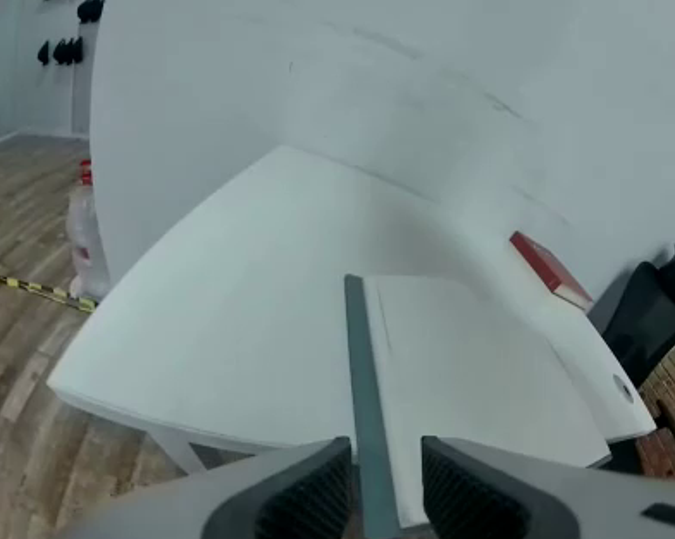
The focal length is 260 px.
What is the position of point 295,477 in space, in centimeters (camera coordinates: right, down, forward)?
(-1.7, 6.8, 7.0)

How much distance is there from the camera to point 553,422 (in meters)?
0.155

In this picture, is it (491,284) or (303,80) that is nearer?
(491,284)

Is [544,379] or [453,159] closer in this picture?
[544,379]

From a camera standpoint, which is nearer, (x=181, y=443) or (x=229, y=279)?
(x=181, y=443)

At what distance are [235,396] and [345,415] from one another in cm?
6.5

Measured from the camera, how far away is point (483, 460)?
0.215ft

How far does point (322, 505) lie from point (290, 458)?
23mm

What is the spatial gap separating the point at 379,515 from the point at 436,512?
38 mm

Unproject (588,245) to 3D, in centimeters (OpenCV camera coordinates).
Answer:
(80.9, -11.8, 62.7)

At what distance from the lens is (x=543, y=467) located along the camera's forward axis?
51 millimetres

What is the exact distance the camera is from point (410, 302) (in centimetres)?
23.6

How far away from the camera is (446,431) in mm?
134

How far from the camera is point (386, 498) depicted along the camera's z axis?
0.103 m

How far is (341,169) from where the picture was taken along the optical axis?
1.843 ft

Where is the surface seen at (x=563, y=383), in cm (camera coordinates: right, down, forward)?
(25.4, 12.2, 20.6)

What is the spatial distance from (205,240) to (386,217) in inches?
10.82

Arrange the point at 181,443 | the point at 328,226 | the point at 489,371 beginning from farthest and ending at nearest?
the point at 328,226
the point at 489,371
the point at 181,443

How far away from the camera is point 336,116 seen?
0.545m

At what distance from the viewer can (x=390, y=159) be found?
585mm

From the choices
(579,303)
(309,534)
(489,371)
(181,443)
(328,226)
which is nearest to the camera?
(309,534)

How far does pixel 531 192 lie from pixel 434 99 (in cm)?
35.0

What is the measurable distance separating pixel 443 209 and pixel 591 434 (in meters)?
0.558
